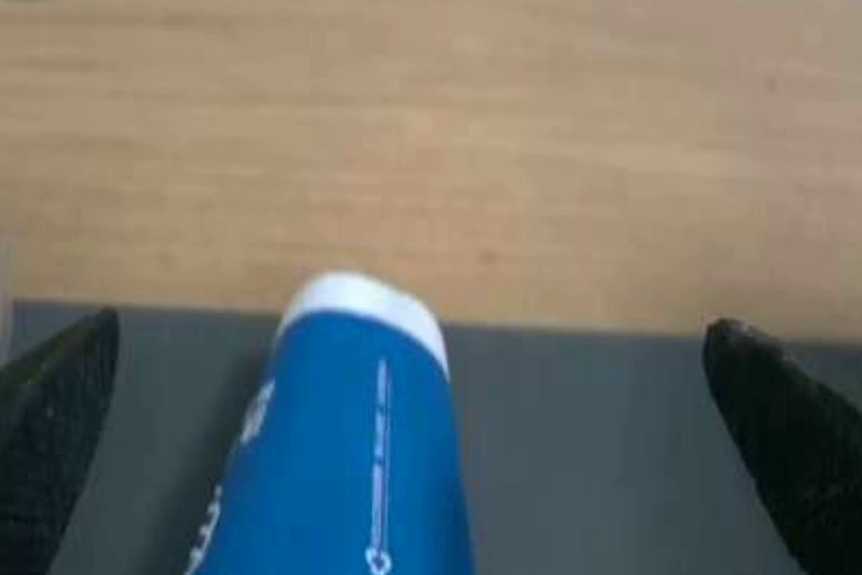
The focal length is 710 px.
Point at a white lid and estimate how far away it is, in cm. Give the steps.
Pixel: (339, 291)
Endpoints: (293, 297), (442, 334)
Span in the image = √((442 − 293)² + (334 − 297)²) = 154 px
Real span ≈ 4.4 cm
Distance = focal length × real span / span in the image = 710 × 4.4 / 154 = 20.3 cm
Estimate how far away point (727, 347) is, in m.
0.114
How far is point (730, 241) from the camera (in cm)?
31.1
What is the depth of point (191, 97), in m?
0.314
